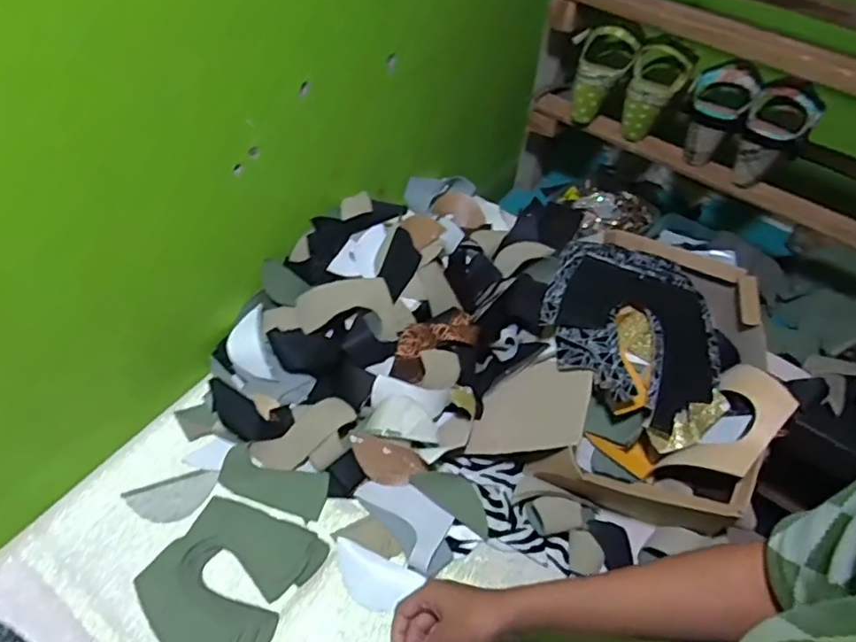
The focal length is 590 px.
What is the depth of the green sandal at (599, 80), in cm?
90.4
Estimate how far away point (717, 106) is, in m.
0.80
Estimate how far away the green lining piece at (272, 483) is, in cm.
68.2
